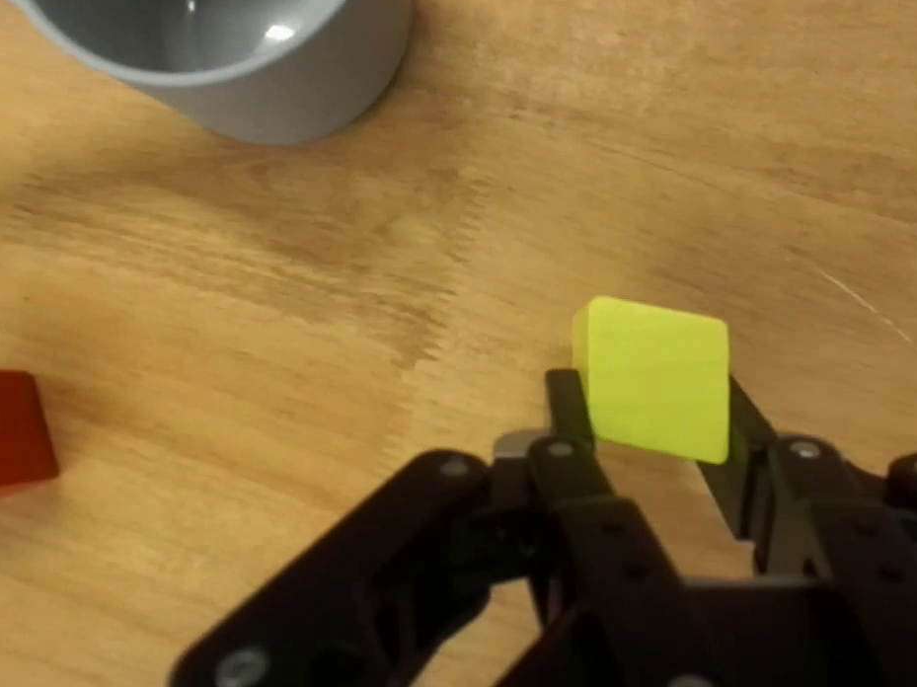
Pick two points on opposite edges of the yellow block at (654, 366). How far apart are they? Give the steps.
Actual size ≈ 2.9 cm
Edges: (638, 448), (666, 308)
Apparent size = sqrt((666 - 638)^2 + (448 - 308)^2) = 143 px
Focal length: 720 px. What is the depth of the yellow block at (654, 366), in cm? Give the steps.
Distance = focal length * actual size / apparent size = 720 * 2.9 / 143 = 14.6 cm
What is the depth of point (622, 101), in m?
0.202
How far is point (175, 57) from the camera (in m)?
0.207
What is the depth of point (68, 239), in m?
0.212
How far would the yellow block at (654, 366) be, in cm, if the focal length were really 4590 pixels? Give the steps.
Distance = focal length * actual size / apparent size = 4590 * 2.9 / 143 = 93.1 cm
